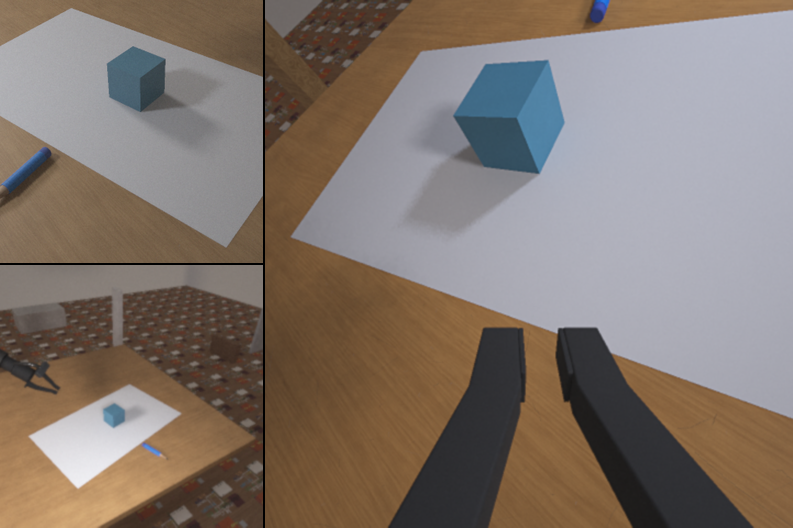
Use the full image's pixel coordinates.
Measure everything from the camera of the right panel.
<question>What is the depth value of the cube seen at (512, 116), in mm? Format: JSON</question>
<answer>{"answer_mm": 227}</answer>
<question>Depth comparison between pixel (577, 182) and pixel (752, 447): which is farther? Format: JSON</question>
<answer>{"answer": "pixel (577, 182)"}</answer>
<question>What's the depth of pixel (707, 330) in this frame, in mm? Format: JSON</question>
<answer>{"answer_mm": 185}</answer>
